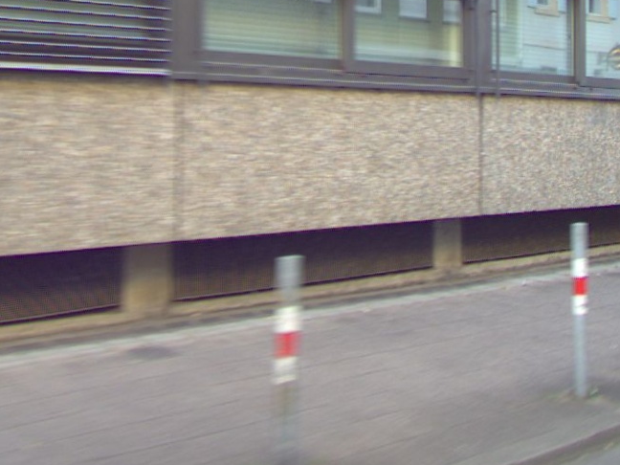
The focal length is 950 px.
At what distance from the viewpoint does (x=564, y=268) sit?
32.7ft

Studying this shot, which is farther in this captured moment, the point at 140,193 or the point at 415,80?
the point at 415,80

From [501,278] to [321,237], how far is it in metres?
2.10

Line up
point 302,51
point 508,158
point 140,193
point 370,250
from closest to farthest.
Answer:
point 140,193, point 302,51, point 370,250, point 508,158

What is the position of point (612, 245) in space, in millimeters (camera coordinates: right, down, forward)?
(3331, 114, 11209)

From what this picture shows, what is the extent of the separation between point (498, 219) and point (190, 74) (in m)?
4.31

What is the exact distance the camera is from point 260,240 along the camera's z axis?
24.7 feet

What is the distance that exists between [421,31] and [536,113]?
158 centimetres

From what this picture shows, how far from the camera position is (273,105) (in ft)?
23.2

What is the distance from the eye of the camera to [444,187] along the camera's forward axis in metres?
8.51

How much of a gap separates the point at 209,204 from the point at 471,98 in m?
3.09

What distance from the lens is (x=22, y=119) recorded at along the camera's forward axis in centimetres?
558

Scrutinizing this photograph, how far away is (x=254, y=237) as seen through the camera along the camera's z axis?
755 cm

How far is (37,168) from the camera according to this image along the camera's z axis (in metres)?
5.72

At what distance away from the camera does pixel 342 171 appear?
7610 mm

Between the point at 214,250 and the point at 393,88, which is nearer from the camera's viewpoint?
the point at 214,250

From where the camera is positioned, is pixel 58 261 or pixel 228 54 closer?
pixel 58 261

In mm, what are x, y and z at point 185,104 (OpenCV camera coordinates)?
(-858, -840, 6450)

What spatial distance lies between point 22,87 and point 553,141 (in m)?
5.78

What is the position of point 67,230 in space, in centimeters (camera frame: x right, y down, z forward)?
(-154, -1, 593)

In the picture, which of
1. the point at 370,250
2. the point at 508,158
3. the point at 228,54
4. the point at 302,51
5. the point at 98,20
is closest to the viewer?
the point at 98,20

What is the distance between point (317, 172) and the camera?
7.43m

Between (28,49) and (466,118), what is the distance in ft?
14.3
